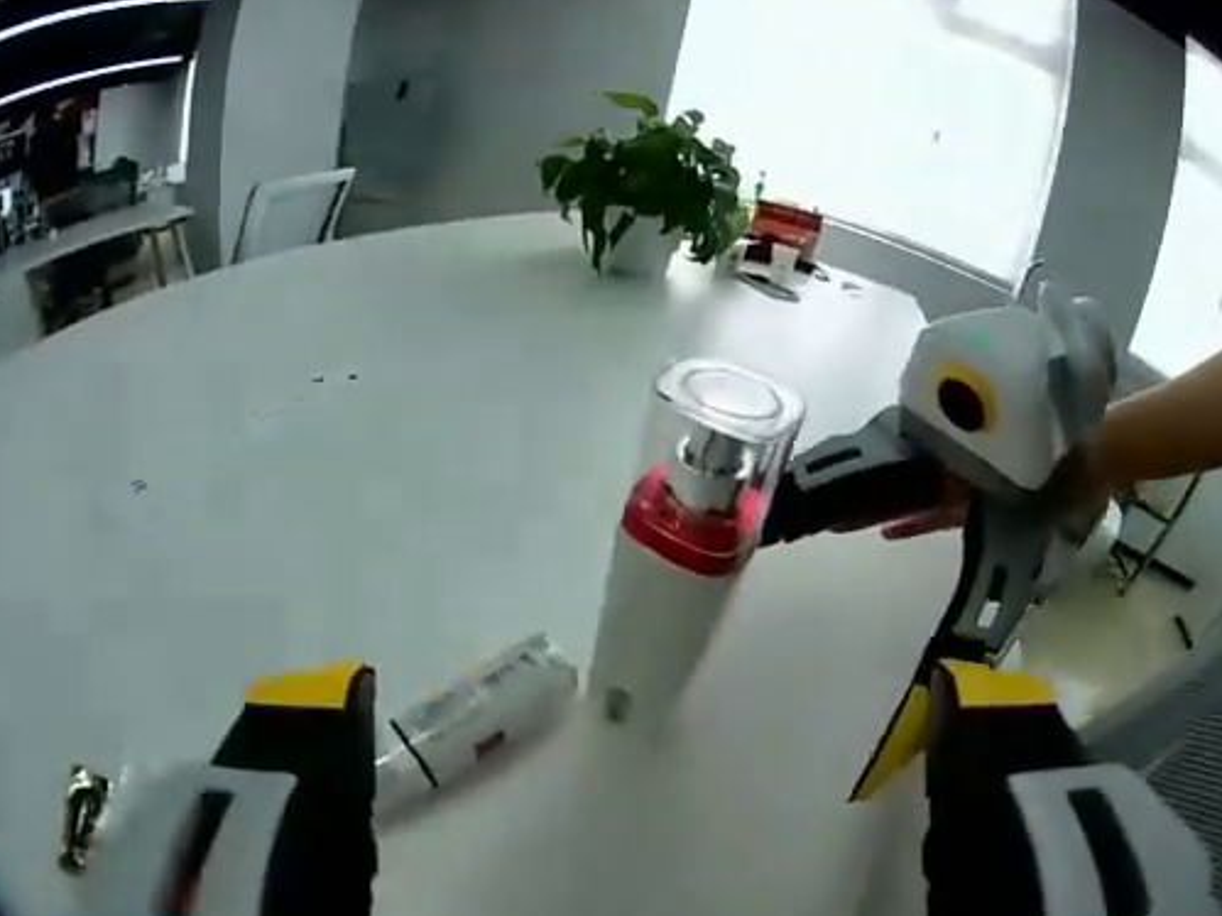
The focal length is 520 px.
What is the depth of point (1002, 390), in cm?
14.9
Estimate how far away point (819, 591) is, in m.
0.312
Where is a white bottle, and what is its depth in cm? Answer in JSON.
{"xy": [721, 427], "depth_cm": 12.4}
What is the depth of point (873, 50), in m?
1.652
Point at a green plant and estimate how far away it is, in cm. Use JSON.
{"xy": [662, 172], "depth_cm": 77.8}
